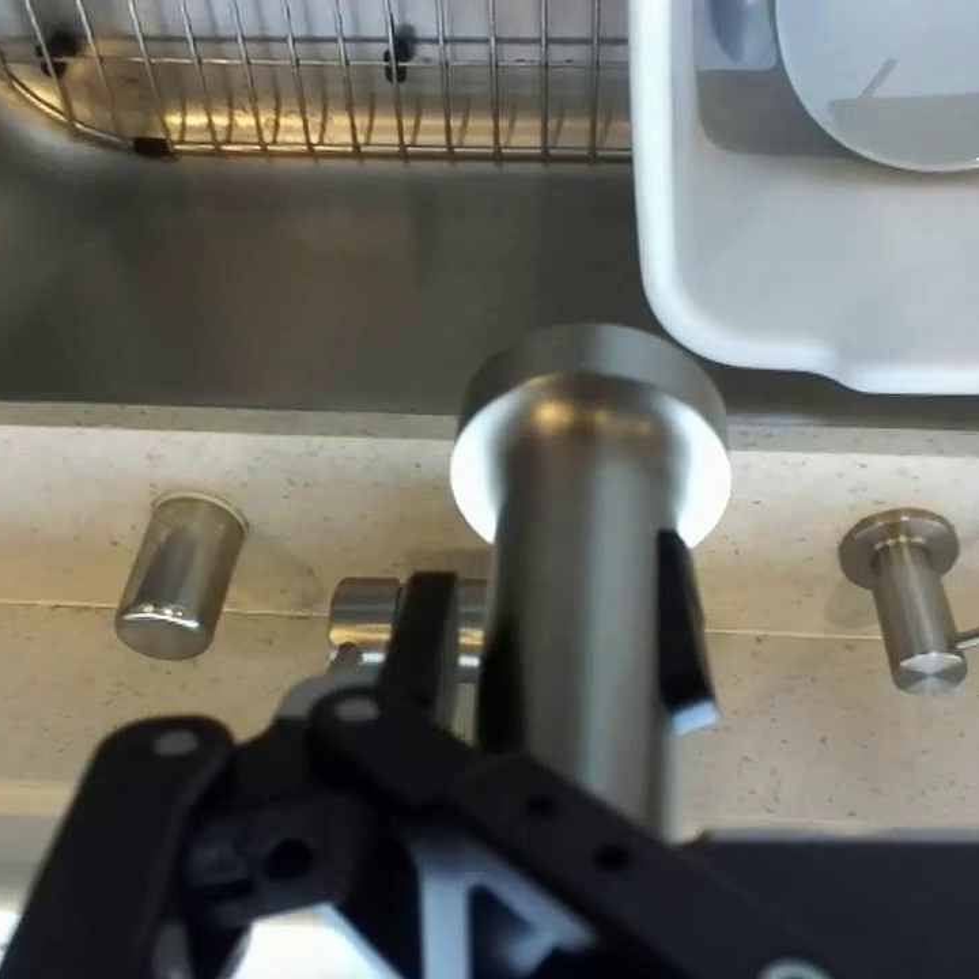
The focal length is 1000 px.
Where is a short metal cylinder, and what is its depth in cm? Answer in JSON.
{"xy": [195, 535], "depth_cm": 45.2}
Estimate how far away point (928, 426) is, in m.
0.43
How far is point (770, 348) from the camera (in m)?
0.42
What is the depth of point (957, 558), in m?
0.46
